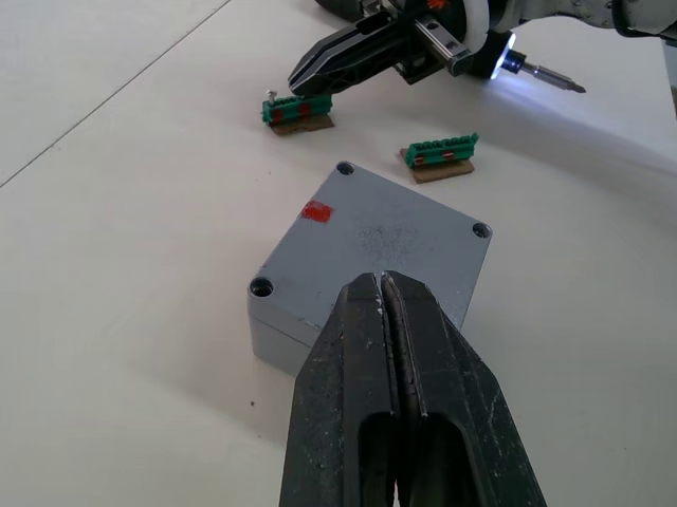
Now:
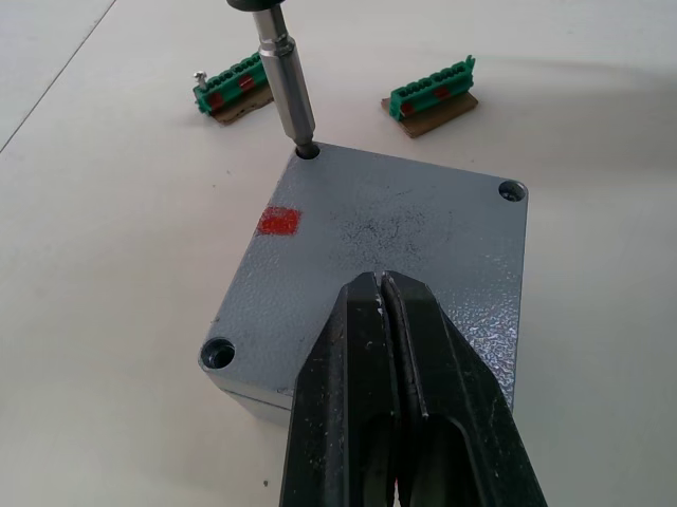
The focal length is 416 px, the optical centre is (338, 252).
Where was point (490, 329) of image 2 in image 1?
hidden
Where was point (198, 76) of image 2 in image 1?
[270, 93]
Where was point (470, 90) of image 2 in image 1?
[470, 158]
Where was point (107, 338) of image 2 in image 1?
[161, 265]
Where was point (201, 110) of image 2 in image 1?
[264, 119]
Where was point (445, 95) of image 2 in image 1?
[450, 157]
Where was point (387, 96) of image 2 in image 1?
[406, 147]
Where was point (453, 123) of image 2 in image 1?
[451, 179]
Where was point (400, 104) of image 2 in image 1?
[415, 154]
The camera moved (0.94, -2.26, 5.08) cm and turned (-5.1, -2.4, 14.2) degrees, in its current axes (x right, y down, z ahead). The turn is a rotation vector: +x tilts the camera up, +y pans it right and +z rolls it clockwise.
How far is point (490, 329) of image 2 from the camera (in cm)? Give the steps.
In image 1: hidden, so can't triangulate
Estimated depth: about 9.6 cm
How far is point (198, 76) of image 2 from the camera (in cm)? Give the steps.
In image 1: (270, 93)
Lens distortion: small
Without the rotation = (270, 93) rotated by (5.1, 2.4, -14.2) degrees = (243, 71)
Shift in x = 243 - 198 = 45 px
Pixels from centre = 243 - 338 = -95 px
Depth = (focal length * move right - pixels from centre * move ahead) / shift = (416 * 0.94 - (-95) * 5.08) / 45 = (391.04 - (-482.6)) / 45 = 873.64 / 45 = 19.4 cm
